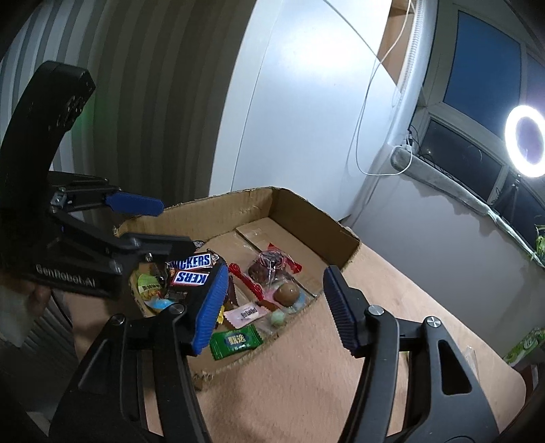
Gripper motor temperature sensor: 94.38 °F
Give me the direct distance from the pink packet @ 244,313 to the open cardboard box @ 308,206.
around 184 millimetres
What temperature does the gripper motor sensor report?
The gripper motor sensor reports a temperature of 94.38 °F.
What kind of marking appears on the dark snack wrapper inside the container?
It bears large white lettering in the style of a Snickers label.
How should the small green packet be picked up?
It should be gripped gently by its edges so that its contents are not crushed.
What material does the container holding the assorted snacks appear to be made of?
Brown corrugated cardboard.
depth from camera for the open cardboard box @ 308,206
around 312 millimetres
